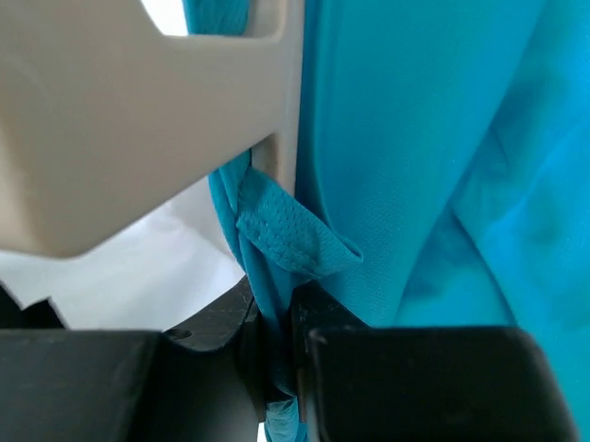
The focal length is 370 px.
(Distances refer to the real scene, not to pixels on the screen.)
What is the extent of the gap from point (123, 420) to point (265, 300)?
0.209 feet

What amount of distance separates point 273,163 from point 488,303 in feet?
0.609

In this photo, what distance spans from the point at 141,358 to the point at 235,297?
68mm

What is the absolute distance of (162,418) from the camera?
0.117 feet

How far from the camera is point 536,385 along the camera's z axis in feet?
0.100

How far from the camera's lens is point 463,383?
0.030m

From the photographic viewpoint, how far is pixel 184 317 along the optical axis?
0.300m

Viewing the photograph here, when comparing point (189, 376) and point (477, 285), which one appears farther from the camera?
point (477, 285)

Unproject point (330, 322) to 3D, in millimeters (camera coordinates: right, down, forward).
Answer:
(8, 22, 81)

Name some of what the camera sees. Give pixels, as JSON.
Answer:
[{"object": "t-shirt", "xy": [417, 135]}]

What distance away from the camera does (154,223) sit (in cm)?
39.0

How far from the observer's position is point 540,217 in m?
0.200

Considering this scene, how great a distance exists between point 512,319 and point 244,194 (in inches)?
7.93

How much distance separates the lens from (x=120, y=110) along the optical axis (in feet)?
0.167

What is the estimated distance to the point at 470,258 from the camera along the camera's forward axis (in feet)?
0.724

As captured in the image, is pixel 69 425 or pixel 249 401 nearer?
pixel 69 425

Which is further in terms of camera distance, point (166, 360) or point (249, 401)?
point (249, 401)

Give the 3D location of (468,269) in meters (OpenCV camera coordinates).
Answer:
(0.105, 0.029, 0.222)
